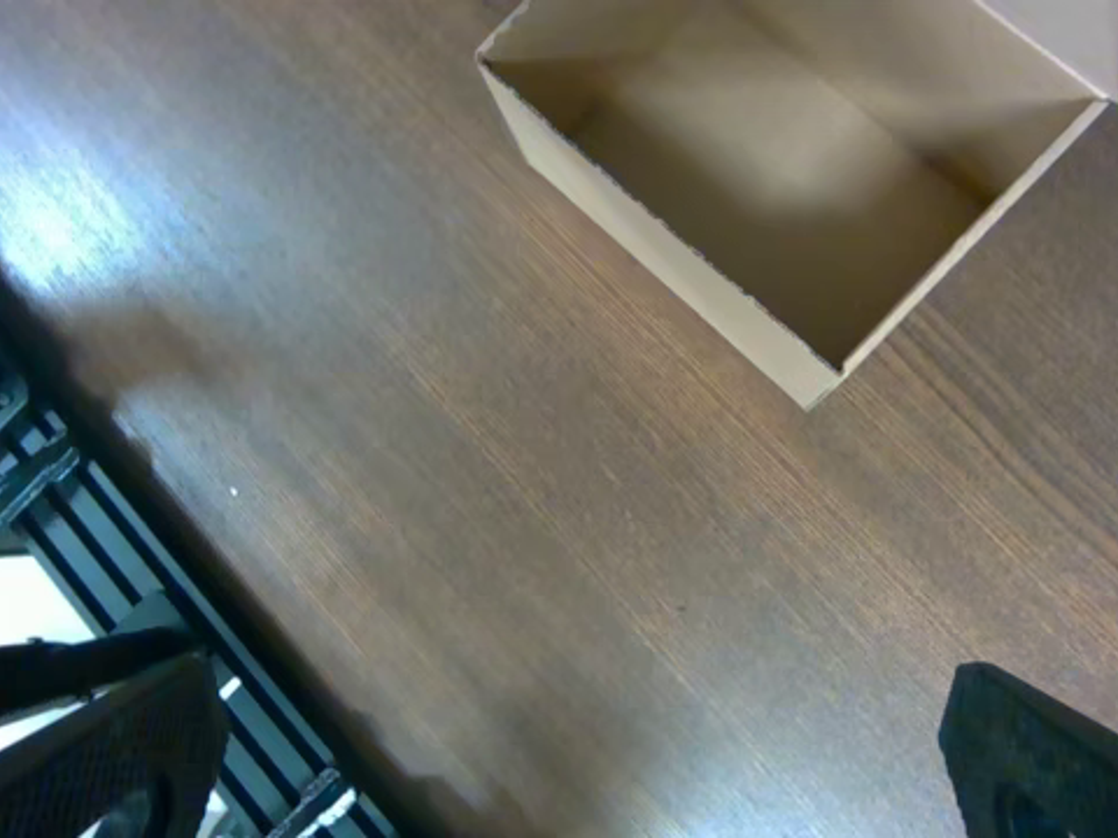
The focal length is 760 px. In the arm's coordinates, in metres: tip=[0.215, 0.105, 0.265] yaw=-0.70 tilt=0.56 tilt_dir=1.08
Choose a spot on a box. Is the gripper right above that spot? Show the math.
Box: pixel (797, 143)
Spot straight below the gripper: (664, 554)
Gap right in the picture ≈ 0.070 m
Gap up in the picture ≈ 0.204 m
Picture right, in the arm's axes = (cos(yaw), sin(yaw)) = (cos(-0.70), sin(-0.70)) = (0.765, -0.644)
Picture up, in the arm's axes = (-sin(yaw), cos(yaw)) = (0.644, 0.765)
Move = gap right × picture right + gap up × picture up = 0.070 × (0.765, -0.644) + 0.204 × (0.644, 0.765) = (0.185, 0.111) m
Target = tip + move = (0.215, 0.105) + (0.185, 0.111) = (0.400, 0.216) m
Distance to move = √(0.185² + 0.111²) = 0.216 m
Lined up (within 0.02 m)? 0.216 ≥ 0.02, so no
